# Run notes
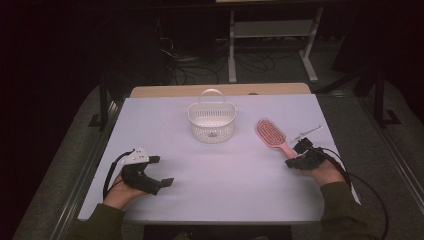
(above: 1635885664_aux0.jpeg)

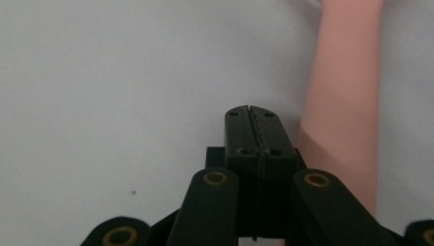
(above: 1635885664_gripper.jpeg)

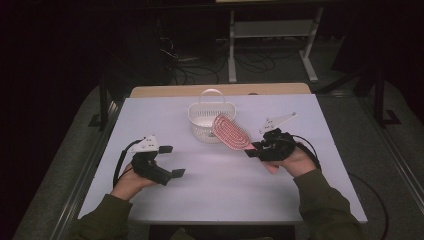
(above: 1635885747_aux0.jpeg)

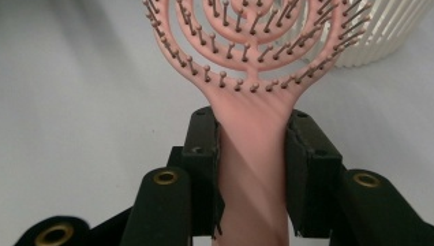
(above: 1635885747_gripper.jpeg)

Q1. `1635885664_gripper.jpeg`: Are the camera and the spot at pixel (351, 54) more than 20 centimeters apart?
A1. no

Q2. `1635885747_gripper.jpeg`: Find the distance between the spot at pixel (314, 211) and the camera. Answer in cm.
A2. around 7.4 centimeters

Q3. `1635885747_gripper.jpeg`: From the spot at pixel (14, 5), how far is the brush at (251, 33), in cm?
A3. around 34.0 centimeters

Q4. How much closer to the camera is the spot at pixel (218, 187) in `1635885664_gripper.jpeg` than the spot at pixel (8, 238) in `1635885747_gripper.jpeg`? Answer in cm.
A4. 13.6 centimeters

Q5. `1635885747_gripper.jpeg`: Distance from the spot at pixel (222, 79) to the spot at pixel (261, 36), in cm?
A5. around 1.6 centimeters

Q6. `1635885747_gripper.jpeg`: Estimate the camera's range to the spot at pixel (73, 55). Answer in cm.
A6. around 27.2 centimeters

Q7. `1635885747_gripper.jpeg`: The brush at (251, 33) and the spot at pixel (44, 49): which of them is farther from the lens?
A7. the spot at pixel (44, 49)

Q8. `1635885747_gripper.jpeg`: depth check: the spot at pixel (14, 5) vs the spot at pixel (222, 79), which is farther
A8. the spot at pixel (14, 5)

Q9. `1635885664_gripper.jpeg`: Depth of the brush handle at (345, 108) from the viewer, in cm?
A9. around 9.1 centimeters

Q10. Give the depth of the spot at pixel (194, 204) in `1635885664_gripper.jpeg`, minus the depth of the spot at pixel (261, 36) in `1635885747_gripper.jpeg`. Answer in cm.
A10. -2.0 centimeters

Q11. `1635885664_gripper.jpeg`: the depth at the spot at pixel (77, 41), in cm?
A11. around 13.5 centimeters

